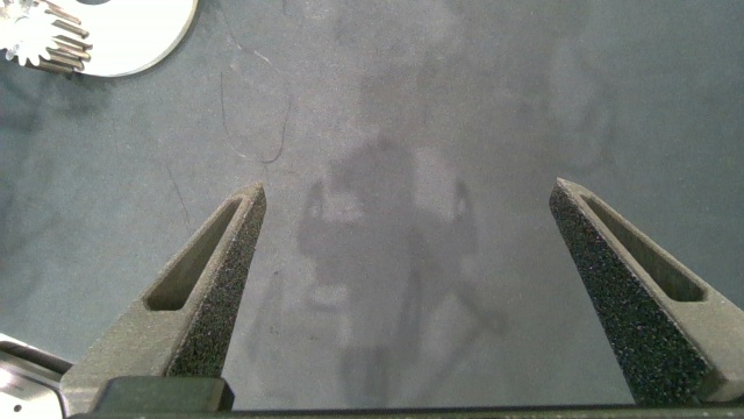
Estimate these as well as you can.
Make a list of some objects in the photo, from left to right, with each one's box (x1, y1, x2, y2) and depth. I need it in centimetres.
1. silver metal gear: [0, 0, 92, 73]; 22.6 cm
2. white round disc: [53, 0, 198, 77]; 25.2 cm

